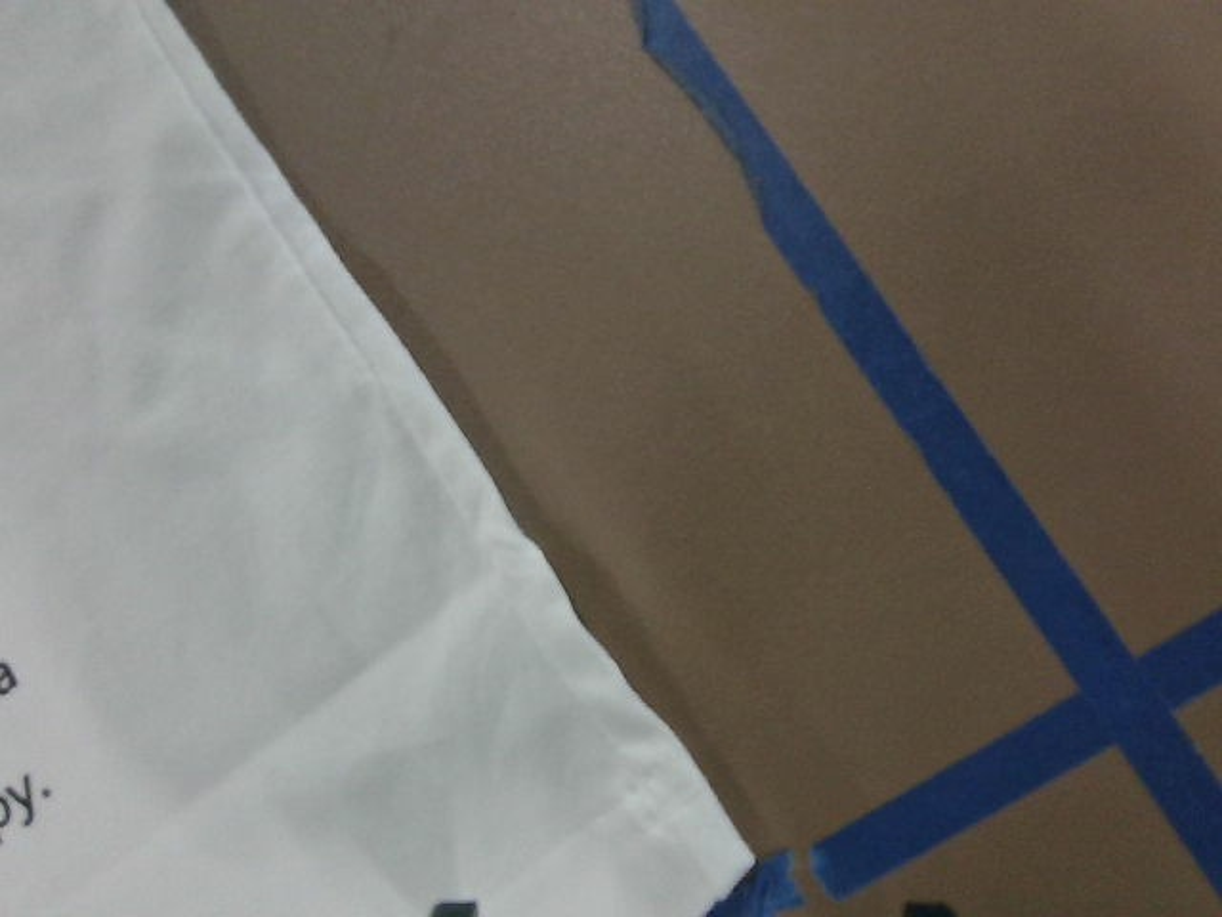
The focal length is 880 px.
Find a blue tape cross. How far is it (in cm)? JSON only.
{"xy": [1138, 721], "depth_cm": 14.6}
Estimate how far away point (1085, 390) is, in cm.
14.9
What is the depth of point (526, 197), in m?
0.169
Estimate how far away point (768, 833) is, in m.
0.155
